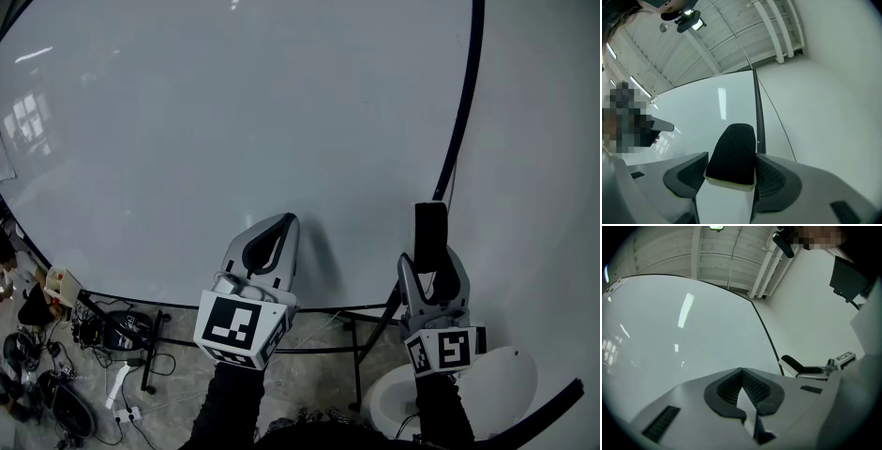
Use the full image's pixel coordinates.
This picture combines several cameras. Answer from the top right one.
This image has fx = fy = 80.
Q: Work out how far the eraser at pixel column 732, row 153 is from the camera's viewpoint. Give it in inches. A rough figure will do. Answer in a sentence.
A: The distance from the camera to the eraser at pixel column 732, row 153 is 4 inches.
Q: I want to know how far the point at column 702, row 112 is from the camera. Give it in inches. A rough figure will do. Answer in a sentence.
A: In this image, the depth of the point at column 702, row 112 is roughly 12 inches.
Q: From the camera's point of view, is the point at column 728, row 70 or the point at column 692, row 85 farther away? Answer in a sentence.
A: Of the point at column 692, row 85 and the point at column 728, row 70, the one farther from the camera is the point at column 728, row 70.
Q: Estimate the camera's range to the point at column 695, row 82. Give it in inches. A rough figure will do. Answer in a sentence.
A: The distance between the lens and the point at column 695, row 82 is 22 inches.
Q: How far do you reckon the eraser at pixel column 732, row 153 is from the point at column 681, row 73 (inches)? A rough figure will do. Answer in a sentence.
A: The estimated distance from the point at column 681, row 73 to the eraser at pixel column 732, row 153 is 100 inches.
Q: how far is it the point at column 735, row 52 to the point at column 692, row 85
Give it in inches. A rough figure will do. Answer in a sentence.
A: The point at column 692, row 85 lies at a distance from the point at column 735, row 52 of about 51 inches.
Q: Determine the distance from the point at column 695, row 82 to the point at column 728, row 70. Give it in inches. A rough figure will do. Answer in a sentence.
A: The actual distance between the point at column 695, row 82 and the point at column 728, row 70 is close to 43 inches.
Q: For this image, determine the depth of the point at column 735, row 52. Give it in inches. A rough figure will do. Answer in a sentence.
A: Seen from the camera, the point at column 735, row 52 lies at a depth of 54 inches.
